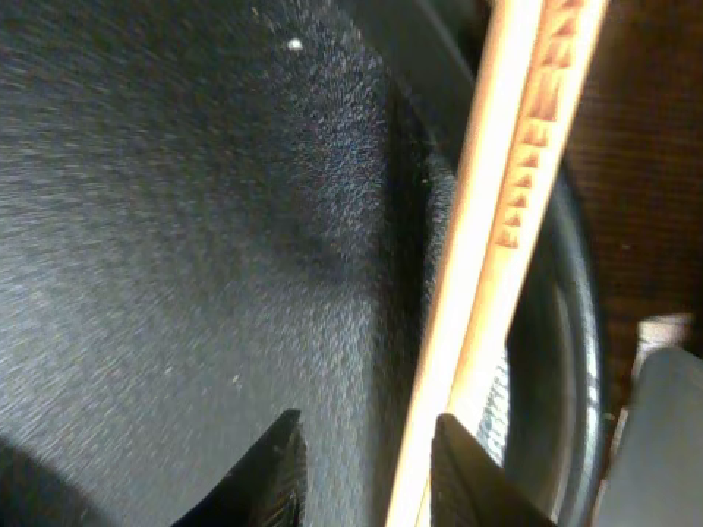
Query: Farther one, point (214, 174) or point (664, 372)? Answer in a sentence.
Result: Depth comparison of point (214, 174) and point (664, 372): the farther is point (664, 372).
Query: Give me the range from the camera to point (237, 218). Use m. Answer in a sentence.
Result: From the lens, point (237, 218) is about 0.107 metres away.
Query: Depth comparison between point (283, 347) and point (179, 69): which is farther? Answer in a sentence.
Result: Of point (283, 347) and point (179, 69), the one sitting further away is point (283, 347).
